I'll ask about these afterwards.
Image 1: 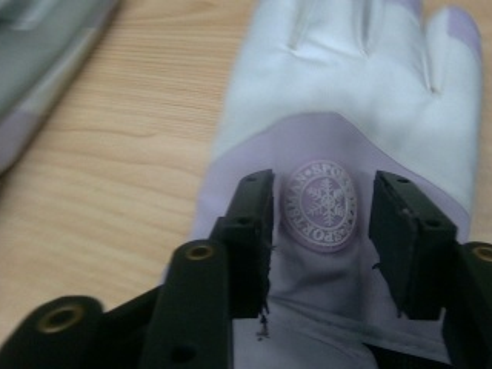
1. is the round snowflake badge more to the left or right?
Right.
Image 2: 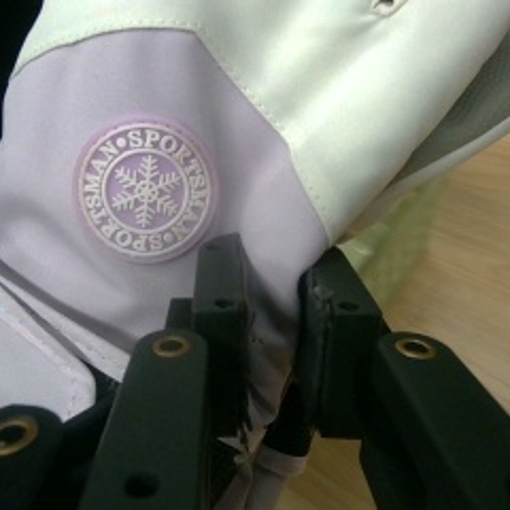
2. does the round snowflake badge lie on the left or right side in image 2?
Left.
